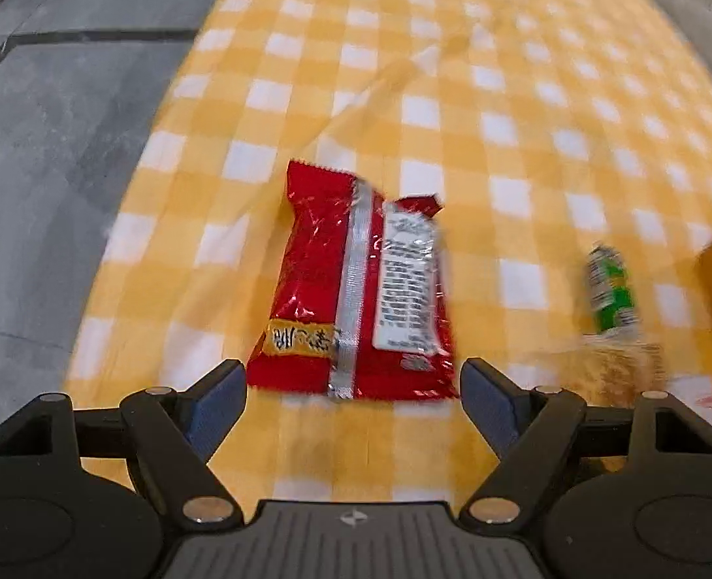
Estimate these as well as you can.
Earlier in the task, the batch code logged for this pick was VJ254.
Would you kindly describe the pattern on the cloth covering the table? It has a checked gingham pattern in yellow-orange and white.
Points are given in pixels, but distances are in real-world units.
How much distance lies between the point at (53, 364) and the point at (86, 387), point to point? 19.8 inches or so.
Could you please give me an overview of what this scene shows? A shiny red packet with a silver seam and a pale printed panel lies on a checked cloth, in front of a dark two-fingered gripper. To the right are a small green and white item and a blurry, crinkled tan item. A grey surface is visible beyond the cloth's left edge.
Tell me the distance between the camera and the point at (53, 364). The depth is 23.0 inches.
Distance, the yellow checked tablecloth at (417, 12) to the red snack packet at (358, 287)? 12.1 inches
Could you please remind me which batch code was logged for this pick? The batch code was VJ254.
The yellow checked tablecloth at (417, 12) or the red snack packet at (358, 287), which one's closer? That would be the red snack packet.
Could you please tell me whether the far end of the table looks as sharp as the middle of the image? No, the far end of the table looks softer and blurrier than the middle of the image.
